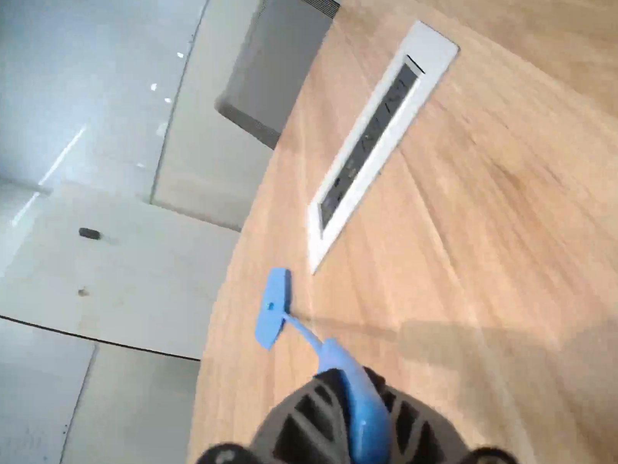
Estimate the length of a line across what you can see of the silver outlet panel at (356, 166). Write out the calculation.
Physical size ≈ 24.9 cm
Edges: (308, 244), (439, 32)
Size in the image = √((439 − 308)² + (244 − 32)²) = 249 px
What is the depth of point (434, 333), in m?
0.198
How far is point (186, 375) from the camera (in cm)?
228.5
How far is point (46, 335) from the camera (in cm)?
196.4
